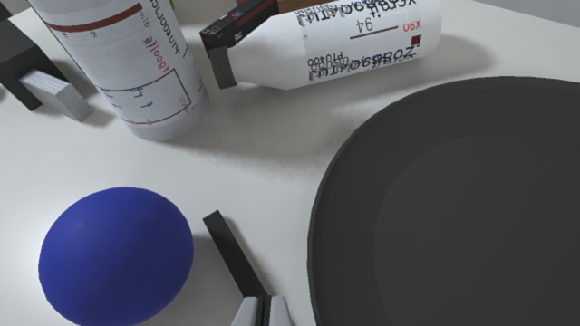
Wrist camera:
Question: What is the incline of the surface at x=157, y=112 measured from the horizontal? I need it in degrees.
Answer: 90

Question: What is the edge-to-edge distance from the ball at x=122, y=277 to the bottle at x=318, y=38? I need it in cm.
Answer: 10

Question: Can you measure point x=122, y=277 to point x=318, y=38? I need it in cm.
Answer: 18

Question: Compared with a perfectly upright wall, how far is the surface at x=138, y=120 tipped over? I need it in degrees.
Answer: 0

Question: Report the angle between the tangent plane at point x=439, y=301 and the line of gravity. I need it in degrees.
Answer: 90

